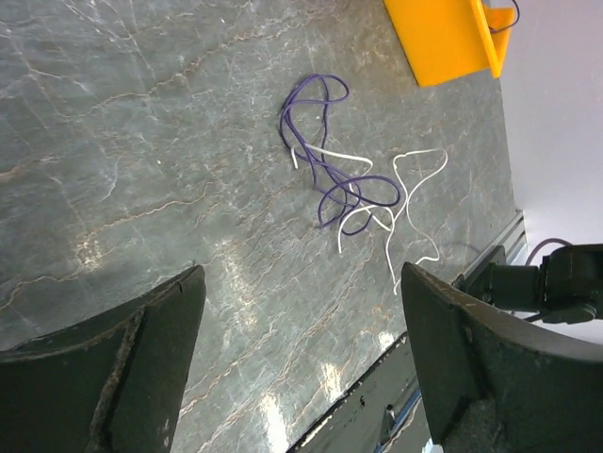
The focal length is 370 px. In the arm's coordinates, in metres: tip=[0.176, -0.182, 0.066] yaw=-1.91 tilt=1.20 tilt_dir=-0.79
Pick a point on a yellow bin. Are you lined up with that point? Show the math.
Yellow bin: pixel (448, 42)
Spot straight below the gripper: (214, 276)
Error right in the image ≈ 0.216 m
Error up in the image ≈ 0.215 m
Image right, in the arm's axes = (cos(yaw), sin(yaw)) = (cos(-1.91), sin(-1.91)) = (-0.333, -0.943)
Image up, in the arm's axes = (-sin(yaw), cos(yaw)) = (0.943, -0.333)
Move = error right * image right + error up * image up = 0.216 * (-0.333, -0.943) + 0.215 * (0.943, -0.333) = (0.131, -0.275) m
New position = tip + move = (0.176, -0.182) + (0.131, -0.275) = (0.307, -0.457) m
Distance to move = sqrt(0.131^2 + (-0.275)^2) = 0.305 m
Lined up (within 0.02 m)? 0.305 >= 0.02, so no
